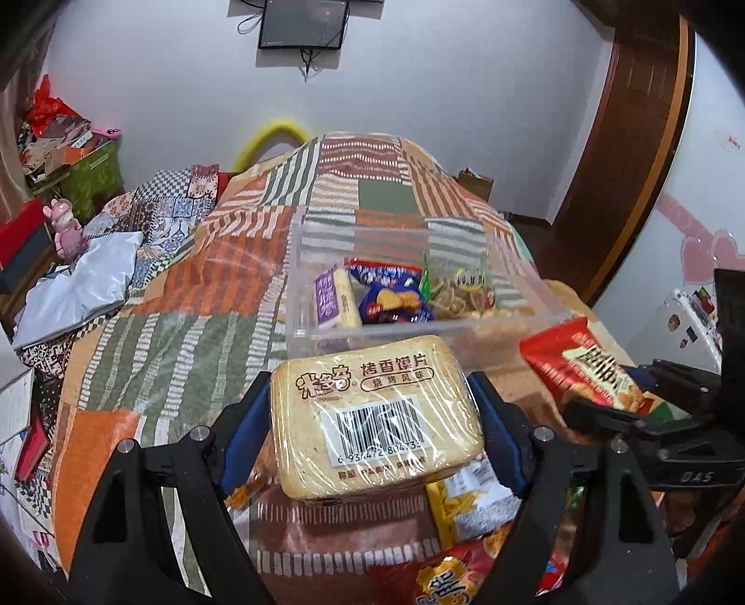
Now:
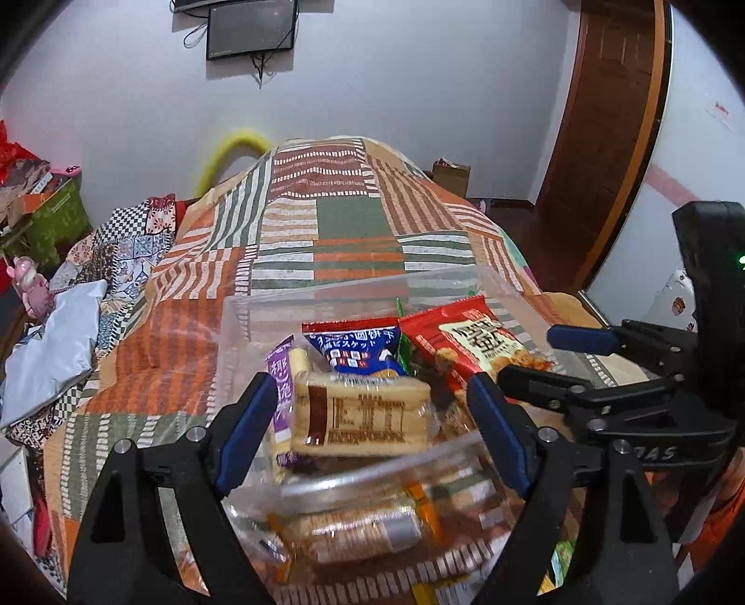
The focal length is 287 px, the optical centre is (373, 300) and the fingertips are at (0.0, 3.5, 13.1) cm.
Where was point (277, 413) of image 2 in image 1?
[322, 312]
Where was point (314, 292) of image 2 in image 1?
[354, 246]
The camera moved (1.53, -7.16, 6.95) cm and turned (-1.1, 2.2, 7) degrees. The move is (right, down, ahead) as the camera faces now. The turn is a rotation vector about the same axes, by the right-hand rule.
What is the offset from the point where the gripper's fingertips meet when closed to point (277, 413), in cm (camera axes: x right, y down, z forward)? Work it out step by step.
Match in image 1: (322, 312)
Lens distortion: too large to triangulate
Depth by eye ≈ 18.9 cm
Right of the camera ≈ -7.0 cm
Down from the camera ≈ 8.3 cm
From the fingertips = (right, down, depth) − fingertips = (-7.0, 8.3, 18.9) − (0.0, 3.5, 13.1) = (-7.0, 4.8, 5.8) cm
Between the fingers? no
